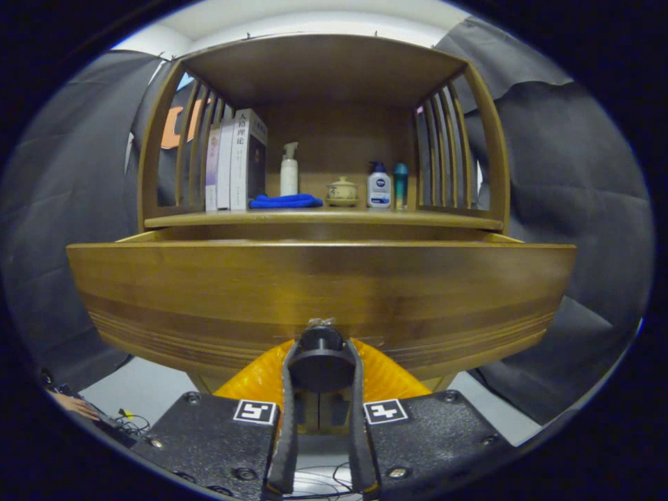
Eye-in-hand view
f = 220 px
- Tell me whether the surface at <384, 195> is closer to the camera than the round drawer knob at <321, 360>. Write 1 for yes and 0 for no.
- 0
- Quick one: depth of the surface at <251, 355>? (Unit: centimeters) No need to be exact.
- 13 centimeters
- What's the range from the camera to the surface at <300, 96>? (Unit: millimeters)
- 480 millimeters
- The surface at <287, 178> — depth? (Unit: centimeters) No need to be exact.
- 57 centimeters
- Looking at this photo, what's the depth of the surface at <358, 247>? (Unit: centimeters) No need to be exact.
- 12 centimeters
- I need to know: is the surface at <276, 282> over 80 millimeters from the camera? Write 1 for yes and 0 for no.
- 1
